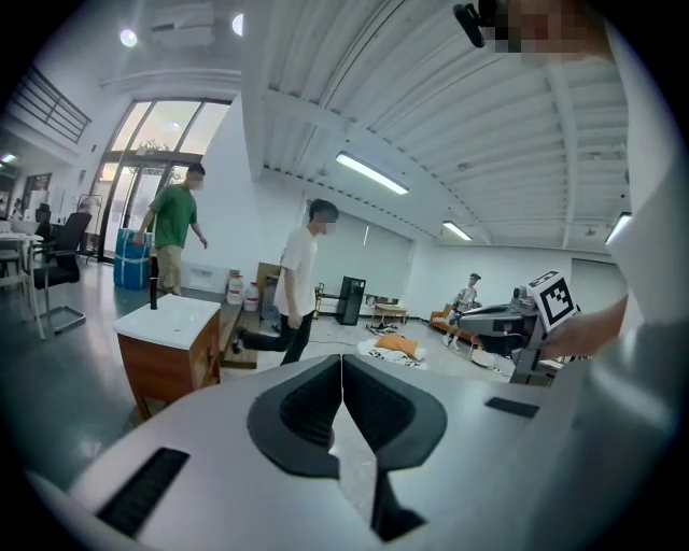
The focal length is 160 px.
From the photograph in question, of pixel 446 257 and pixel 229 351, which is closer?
pixel 229 351

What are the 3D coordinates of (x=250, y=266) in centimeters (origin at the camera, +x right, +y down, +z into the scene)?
(-183.0, -21.4, 301.8)

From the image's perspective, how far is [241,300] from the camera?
105.04 inches

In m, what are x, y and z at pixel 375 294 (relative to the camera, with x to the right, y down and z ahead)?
(0.970, 0.501, 4.594)

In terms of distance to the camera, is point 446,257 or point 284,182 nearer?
point 284,182

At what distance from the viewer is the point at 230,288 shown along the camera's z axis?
2.53 metres

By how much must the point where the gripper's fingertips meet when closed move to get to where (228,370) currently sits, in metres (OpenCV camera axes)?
(-1.115, 0.871, 1.169)

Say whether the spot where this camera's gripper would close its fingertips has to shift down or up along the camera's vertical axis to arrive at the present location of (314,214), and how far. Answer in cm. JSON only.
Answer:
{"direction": "up", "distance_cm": 53.7}

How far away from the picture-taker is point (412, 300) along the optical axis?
16.945 ft

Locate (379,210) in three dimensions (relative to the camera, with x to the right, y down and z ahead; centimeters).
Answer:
(103.0, -180.8, 415.6)

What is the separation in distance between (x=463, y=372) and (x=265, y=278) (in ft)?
12.85

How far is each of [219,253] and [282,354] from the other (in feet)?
7.69

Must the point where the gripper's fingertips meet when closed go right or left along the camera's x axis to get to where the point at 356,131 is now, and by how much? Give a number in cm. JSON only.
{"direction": "right", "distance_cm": 17.4}

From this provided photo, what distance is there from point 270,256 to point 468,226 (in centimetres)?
467.5

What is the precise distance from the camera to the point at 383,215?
425.3 centimetres

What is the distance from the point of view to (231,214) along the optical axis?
2742 mm

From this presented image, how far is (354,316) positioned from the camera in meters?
3.50

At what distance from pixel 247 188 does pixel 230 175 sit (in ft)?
1.47

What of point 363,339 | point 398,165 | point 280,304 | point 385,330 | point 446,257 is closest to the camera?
point 280,304

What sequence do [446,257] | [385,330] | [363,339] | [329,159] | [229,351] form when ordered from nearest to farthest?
[229,351] → [329,159] → [363,339] → [385,330] → [446,257]

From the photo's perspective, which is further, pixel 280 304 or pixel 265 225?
pixel 265 225

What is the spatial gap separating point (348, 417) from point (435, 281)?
512.2cm

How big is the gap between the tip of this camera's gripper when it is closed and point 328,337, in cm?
277.8

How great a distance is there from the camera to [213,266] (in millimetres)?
2605

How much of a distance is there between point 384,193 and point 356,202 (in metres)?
0.87

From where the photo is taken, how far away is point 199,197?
2.39 metres

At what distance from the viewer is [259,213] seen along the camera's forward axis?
117.52 inches
